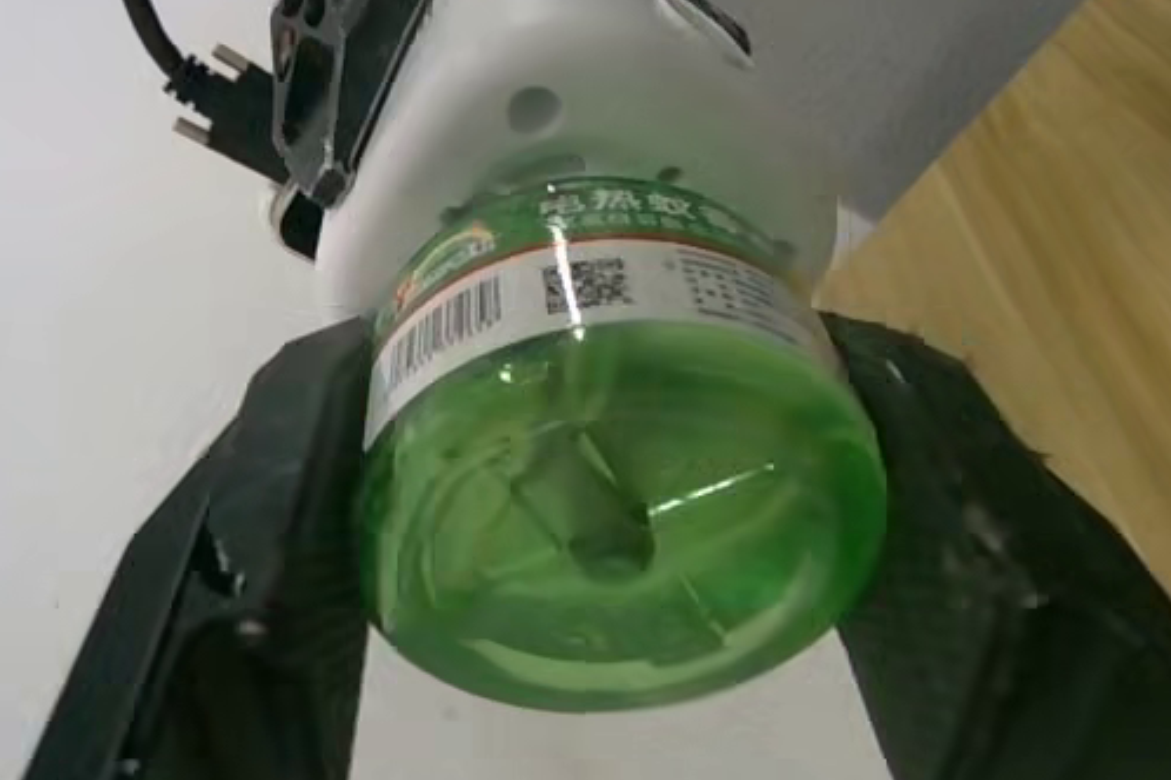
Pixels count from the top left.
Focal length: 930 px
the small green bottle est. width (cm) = 3.8
